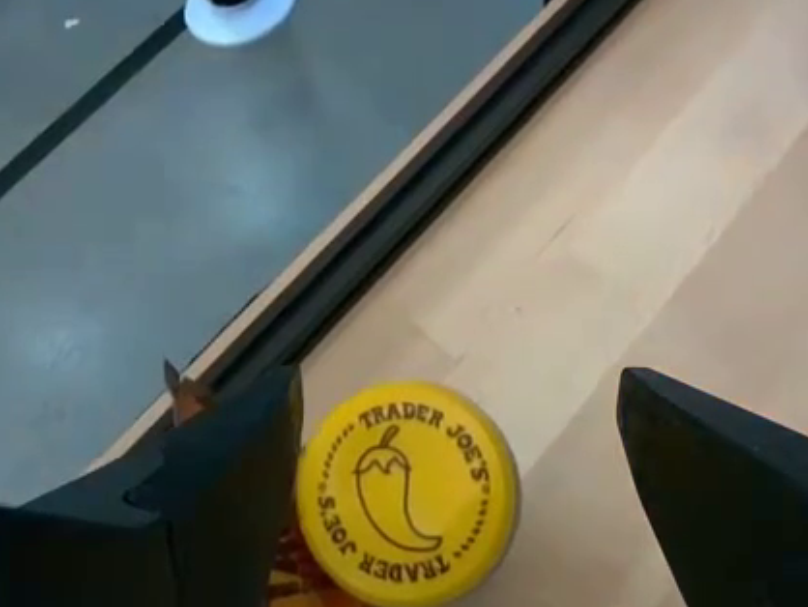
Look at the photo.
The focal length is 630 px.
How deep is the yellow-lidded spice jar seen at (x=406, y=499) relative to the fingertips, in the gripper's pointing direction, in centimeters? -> 1.2cm
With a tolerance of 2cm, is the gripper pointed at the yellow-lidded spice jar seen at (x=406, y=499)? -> no
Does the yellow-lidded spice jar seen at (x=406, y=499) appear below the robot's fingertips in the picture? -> yes
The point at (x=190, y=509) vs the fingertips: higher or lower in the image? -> lower
